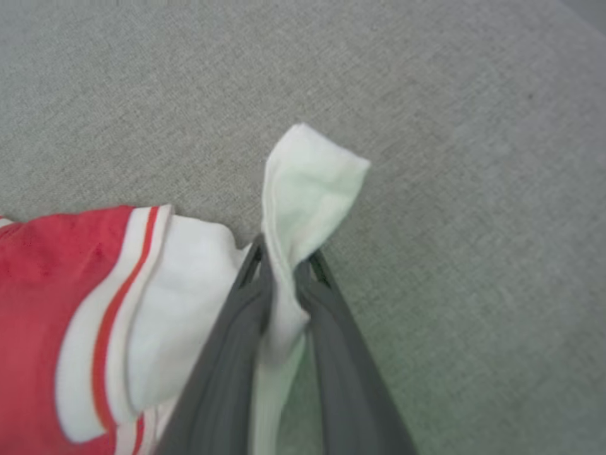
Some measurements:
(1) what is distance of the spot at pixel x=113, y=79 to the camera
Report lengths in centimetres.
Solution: Close to 14.8 centimetres.
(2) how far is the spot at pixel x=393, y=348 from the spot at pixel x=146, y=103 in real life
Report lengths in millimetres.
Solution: The distance is about 151 millimetres.
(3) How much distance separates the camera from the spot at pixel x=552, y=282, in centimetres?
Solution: 11.6 centimetres or so.
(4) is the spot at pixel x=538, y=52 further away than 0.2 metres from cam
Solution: No
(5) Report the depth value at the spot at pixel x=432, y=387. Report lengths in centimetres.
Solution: 10.9 centimetres, roughly.
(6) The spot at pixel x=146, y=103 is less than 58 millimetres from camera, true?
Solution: No
